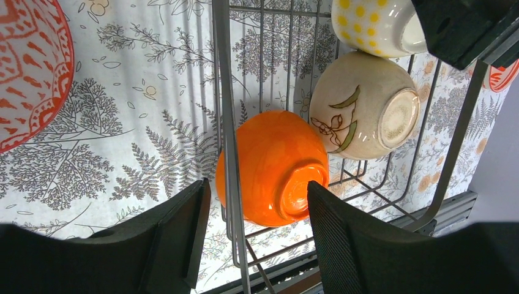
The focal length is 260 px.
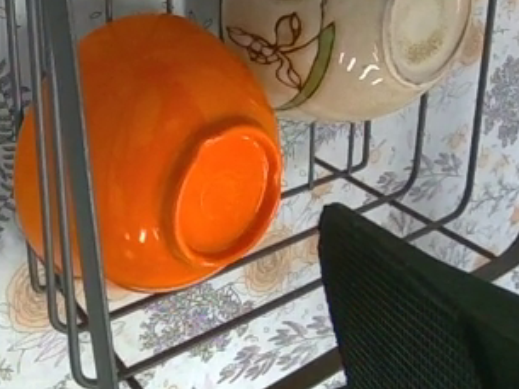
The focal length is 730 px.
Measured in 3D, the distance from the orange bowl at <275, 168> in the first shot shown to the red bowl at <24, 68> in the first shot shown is 17 cm.
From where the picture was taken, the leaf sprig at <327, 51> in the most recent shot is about 30 cm away.
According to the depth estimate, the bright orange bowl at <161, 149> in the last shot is 25 cm from the camera.
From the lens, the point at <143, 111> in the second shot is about 24 cm away.
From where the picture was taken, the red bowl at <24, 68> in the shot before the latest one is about 16 cm away.
